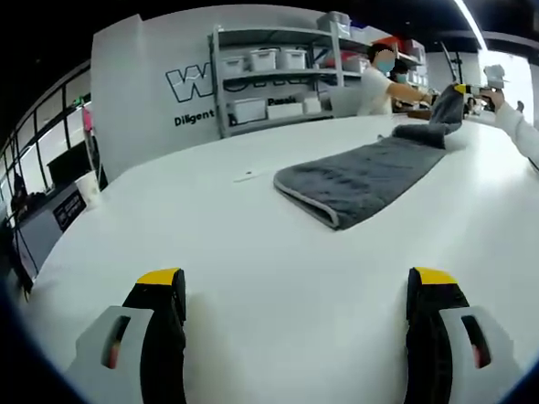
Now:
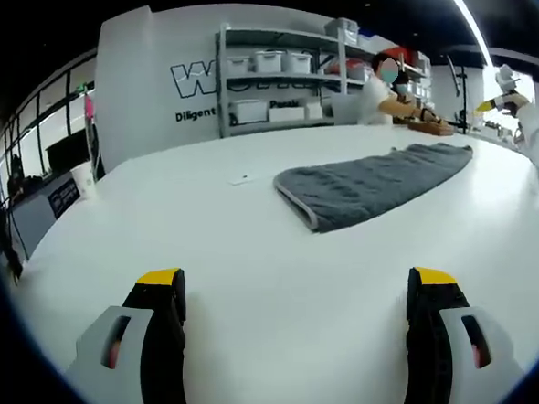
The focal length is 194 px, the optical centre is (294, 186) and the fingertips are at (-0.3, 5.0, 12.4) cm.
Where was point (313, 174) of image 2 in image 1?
[316, 169]
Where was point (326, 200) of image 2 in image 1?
[339, 195]
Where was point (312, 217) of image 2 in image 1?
[332, 215]
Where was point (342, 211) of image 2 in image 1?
[359, 204]
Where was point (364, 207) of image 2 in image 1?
[379, 198]
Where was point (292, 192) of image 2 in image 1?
[299, 190]
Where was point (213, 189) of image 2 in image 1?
[217, 188]
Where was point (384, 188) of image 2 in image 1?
[392, 176]
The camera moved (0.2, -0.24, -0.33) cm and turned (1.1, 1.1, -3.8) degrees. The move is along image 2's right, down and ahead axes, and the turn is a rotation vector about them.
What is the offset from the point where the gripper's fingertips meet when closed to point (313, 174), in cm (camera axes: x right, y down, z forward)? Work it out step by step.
In image 1: (316, 169)
Lens distortion: small
Corrected for the turn = (316, 169) rotated by (-1.1, -1.1, 3.8) degrees = (313, 174)
Shift in x = 313 - 313 = 0 px, too small to triangulate
Estimated depth ≈ 29.8 cm
Right of the camera = (x - centre x) × depth / focal length = (313 - 294) × 29.8 / 194 = 2.9 cm
Down from the camera = (y - centre y) × depth / focal length = (174 - 186) × 29.8 / 194 = -1.8 cm
Offset = (right, down, depth) - fingertips = (2.9, -1.8, 29.8) - (-0.3, 5.0, 12.4) = (3.2, -6.8, 17.4) cm
Between the fingers? no
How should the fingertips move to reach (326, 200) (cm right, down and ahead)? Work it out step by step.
In image 1: (339, 195)
Lens distortion: small
Corrected for the turn = (339, 195) rotated by (-1.1, -1.1, 3.8) degrees = (334, 202)
Shift in x = 334 - 326 = 8 px, too small to triangulate
Estimated depth ≈ 22.2 cm
Right of the camera = (x - centre x) × depth / focal length = (326 - 294) × 22.2 / 194 = 3.7 cm
Down from the camera = (y - centre y) × depth / focal length = (200 - 186) × 22.2 / 194 = 1.6 cm
Offset = (right, down, depth) - fingertips = (3.7, 1.6, 22.2) - (-0.3, 5.0, 12.4) = (4.0, -3.4, 9.8) cm
Between the fingers? no
